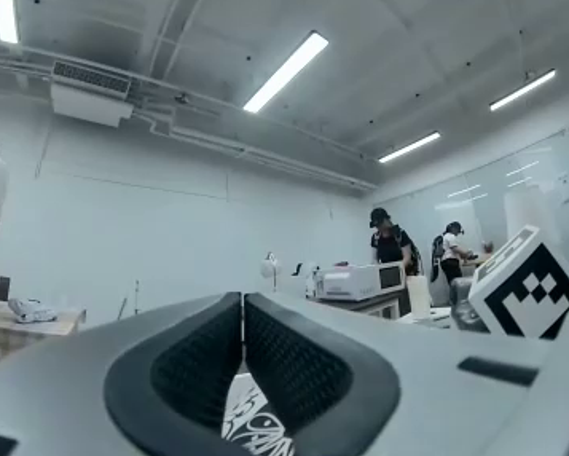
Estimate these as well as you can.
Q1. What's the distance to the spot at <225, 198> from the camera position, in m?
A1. About 3.563 metres from the camera.

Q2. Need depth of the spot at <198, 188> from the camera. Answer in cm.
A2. The depth is 329.2 centimetres.

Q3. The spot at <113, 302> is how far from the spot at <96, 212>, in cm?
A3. I'd say 108.2 centimetres.

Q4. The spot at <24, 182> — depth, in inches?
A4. Approximately 68.4 inches.

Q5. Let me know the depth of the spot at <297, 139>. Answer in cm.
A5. Maybe 471.0 centimetres.

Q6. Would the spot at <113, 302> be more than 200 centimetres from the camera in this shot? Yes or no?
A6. Yes.

